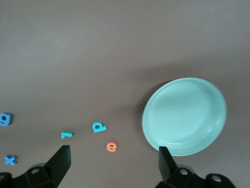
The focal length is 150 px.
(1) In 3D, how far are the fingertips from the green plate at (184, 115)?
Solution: 26 centimetres
